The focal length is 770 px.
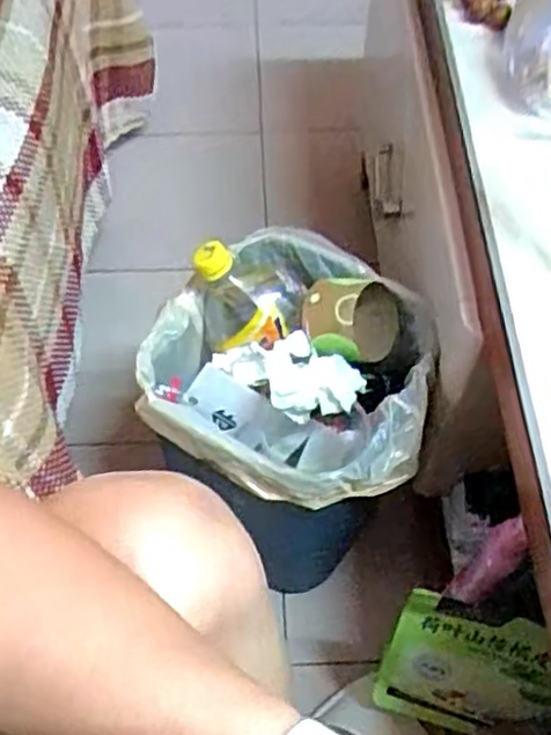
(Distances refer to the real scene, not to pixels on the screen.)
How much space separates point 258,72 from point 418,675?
3.642ft

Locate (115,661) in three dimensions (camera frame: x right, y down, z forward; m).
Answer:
(-0.064, 0.116, 0.287)

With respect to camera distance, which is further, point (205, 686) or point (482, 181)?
point (482, 181)

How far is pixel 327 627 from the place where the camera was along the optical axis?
0.834 m

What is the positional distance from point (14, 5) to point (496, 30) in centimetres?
48.4

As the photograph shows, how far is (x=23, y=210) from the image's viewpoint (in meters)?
0.727

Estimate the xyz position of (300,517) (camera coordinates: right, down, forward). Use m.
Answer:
(0.026, 0.163, 0.814)

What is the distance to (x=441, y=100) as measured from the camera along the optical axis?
80.3cm

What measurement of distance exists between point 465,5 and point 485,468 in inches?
16.29

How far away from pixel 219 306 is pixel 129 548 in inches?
17.72

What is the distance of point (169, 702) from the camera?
0.273m

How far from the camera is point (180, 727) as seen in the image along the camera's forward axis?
0.874ft

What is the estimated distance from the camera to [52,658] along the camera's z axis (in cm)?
28.3

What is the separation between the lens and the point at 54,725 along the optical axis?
0.907ft

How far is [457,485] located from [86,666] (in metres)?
0.553

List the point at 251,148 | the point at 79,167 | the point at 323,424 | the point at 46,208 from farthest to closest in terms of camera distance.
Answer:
1. the point at 251,148
2. the point at 79,167
3. the point at 46,208
4. the point at 323,424

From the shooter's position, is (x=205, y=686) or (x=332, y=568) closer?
(x=205, y=686)

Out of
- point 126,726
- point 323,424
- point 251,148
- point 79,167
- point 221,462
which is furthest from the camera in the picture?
point 251,148

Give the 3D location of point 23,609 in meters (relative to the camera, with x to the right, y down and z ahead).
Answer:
(-0.101, 0.096, 0.293)

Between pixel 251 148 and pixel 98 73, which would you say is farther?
pixel 251 148

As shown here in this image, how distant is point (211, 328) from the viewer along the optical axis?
0.794m

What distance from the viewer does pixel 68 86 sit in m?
0.935

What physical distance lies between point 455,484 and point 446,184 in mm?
283
